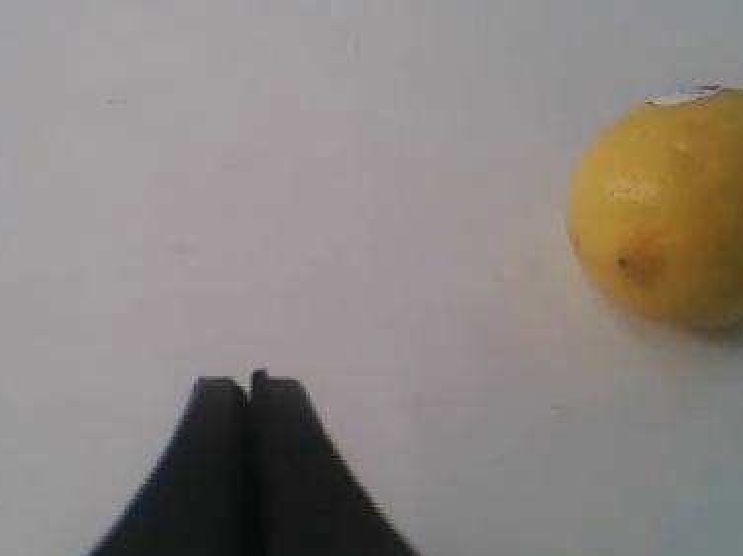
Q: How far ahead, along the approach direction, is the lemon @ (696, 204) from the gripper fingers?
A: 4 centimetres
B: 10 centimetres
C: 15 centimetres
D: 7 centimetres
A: B
